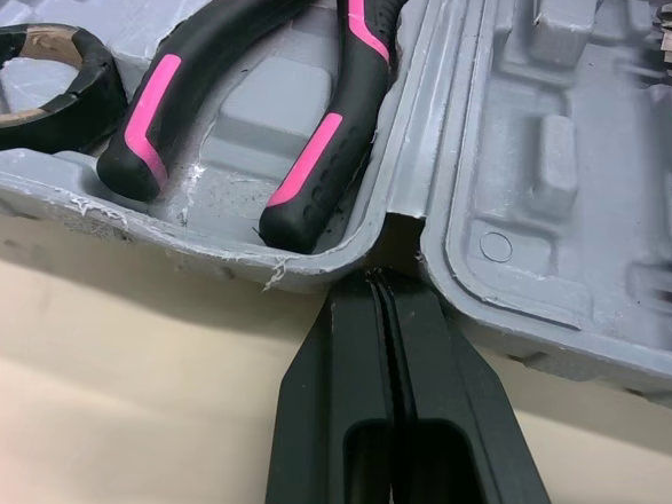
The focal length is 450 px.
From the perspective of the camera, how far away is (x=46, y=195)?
0.083 metres

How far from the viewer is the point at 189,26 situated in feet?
0.356

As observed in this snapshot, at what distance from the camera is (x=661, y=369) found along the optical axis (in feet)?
0.244

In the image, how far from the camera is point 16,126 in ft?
0.308

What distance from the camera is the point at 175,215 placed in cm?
9.8

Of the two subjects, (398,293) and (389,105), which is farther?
(389,105)

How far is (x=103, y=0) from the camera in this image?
0.430 ft

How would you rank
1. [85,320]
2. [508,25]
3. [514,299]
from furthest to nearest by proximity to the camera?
[508,25]
[85,320]
[514,299]

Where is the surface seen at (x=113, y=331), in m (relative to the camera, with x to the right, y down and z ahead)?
(-0.049, 0.017, 0.099)

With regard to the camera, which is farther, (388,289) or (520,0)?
(520,0)

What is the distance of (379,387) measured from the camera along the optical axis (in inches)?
2.41

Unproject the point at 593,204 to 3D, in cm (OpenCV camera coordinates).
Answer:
(6.0, -1.1, 10.4)

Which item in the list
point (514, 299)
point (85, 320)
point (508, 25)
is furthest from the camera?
point (508, 25)

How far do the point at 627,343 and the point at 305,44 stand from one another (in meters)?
0.108

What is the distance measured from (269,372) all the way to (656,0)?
162 mm

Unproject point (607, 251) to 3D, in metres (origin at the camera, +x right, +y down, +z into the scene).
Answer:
(0.060, 0.000, 0.098)

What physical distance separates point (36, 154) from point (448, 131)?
0.285 ft

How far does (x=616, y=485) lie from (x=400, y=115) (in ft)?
0.289

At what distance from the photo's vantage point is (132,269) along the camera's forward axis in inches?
4.08

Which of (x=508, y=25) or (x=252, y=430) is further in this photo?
(x=508, y=25)

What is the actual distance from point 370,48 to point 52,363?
4.04 inches

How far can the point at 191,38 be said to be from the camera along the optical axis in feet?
0.350

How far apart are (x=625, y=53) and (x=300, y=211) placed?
0.116 meters
